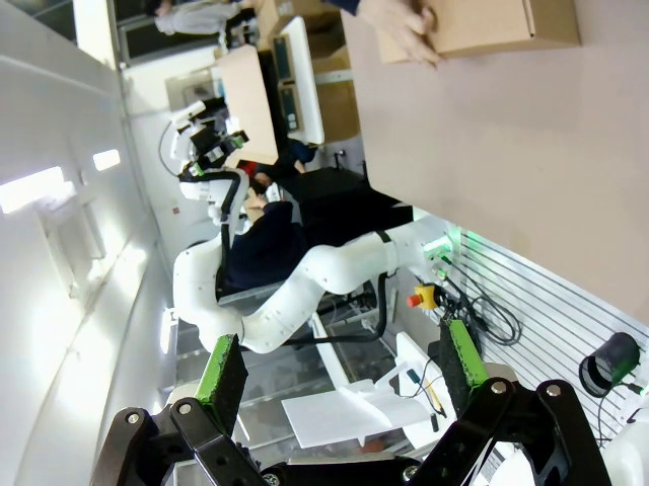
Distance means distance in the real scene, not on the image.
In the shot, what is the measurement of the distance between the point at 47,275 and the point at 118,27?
15.273 ft

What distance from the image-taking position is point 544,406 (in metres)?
0.09

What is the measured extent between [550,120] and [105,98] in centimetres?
507.4

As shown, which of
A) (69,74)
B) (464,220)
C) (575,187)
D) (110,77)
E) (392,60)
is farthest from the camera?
(110,77)

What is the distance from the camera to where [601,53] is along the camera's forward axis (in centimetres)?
29.4

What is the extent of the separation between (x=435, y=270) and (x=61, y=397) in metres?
2.19

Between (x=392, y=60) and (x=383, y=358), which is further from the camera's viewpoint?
(x=383, y=358)

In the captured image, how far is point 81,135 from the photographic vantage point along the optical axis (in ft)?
9.91

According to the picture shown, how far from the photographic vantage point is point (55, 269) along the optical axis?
207.0 cm

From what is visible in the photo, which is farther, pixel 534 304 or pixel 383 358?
pixel 383 358

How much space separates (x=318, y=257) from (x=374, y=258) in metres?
0.14

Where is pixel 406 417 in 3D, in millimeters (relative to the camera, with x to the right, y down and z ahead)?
(228, 472, 950)

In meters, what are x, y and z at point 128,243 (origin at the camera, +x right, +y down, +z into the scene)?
(-2.288, -0.083, 3.863)

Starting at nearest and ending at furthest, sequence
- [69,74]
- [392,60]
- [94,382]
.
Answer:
[392,60] < [94,382] < [69,74]

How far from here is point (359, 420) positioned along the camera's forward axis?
3.188ft

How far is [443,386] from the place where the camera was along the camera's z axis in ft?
3.30

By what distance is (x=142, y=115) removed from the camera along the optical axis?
4952 millimetres

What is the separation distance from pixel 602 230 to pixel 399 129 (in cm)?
54.1

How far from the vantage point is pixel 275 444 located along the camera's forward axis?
3036 millimetres

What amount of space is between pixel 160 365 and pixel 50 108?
3.02 meters

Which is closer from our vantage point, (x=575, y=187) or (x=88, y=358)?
(x=575, y=187)

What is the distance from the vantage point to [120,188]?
404.4 cm

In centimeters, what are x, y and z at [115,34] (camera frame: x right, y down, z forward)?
(-329.0, -338.4, 438.6)
